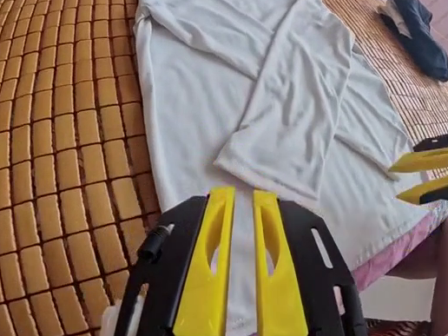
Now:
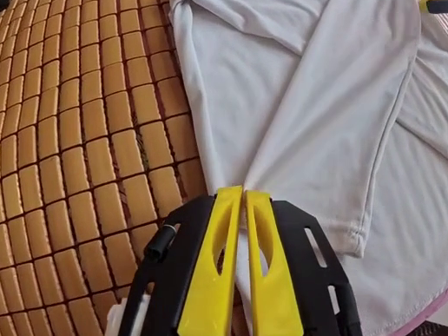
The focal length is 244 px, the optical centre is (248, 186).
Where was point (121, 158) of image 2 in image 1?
[82, 131]
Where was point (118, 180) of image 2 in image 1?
[78, 147]
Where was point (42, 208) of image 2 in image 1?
[8, 167]
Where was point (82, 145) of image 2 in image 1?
[50, 118]
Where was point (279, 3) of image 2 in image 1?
[223, 27]
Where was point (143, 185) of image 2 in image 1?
[98, 154]
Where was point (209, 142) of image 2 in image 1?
[154, 123]
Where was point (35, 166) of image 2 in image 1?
[7, 132]
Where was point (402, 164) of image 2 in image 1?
[316, 154]
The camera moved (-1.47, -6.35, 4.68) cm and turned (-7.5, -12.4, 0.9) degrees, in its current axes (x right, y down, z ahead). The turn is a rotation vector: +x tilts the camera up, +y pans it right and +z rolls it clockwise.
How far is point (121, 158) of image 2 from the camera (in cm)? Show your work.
Same point in image 1: (82, 131)
Lens distortion: too large to triangulate
Estimated depth ≈ 20.2 cm
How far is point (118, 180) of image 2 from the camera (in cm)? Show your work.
Same point in image 1: (78, 147)
Lens distortion: too large to triangulate
Estimated depth ≈ 20.0 cm
